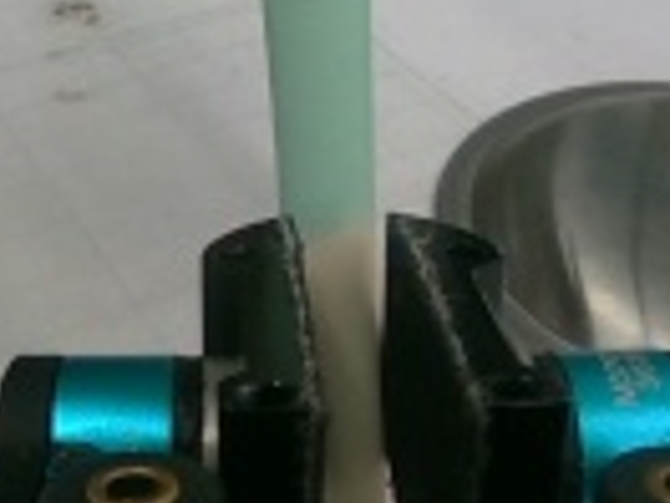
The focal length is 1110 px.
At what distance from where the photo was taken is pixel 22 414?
79 millimetres

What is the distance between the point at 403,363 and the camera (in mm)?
96

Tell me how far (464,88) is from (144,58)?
105 millimetres

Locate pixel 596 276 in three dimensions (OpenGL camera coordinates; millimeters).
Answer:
(63, -6, -279)

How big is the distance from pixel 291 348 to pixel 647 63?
31.7cm

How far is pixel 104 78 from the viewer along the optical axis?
0.353 m

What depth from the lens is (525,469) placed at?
75 mm

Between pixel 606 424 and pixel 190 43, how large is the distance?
0.313 meters

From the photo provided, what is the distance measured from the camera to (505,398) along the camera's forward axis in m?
0.076

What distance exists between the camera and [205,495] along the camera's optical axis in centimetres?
6.5

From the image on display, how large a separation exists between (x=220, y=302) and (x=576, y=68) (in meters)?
0.295

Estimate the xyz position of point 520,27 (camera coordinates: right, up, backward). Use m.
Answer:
(0.062, 0.077, -0.388)

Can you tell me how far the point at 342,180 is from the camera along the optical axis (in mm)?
100

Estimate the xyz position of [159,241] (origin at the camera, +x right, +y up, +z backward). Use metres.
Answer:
(-0.047, 0.003, -0.291)

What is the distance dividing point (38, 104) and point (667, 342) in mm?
197

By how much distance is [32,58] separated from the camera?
360 mm

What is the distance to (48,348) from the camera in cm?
25.8
